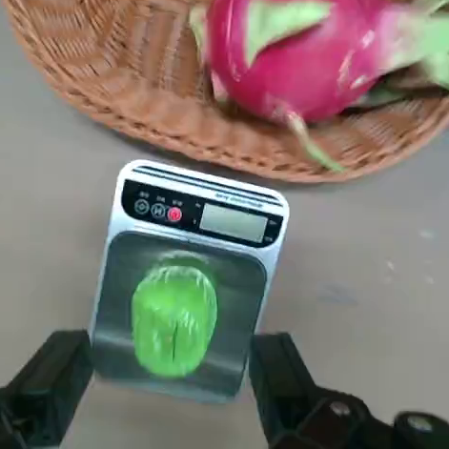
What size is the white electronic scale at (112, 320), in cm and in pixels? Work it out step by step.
True span: about 20.0 cm
Opposite edges: (158, 391), (208, 175)
Span in pixels = sqrt((208 - 158)^2 + (391 - 175)^2) = 222 px
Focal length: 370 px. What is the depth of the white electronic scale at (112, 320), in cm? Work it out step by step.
Distance from the camera = focal length * true span / span in pixels = 370 * 20.0 / 222 = 33.3 cm
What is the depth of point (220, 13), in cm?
22.0
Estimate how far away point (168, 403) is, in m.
0.36
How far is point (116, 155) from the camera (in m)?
0.33
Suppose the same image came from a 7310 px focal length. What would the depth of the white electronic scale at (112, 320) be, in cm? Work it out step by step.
Distance from the camera = focal length * true span / span in pixels = 7310 * 20.0 / 222 = 658.6 cm
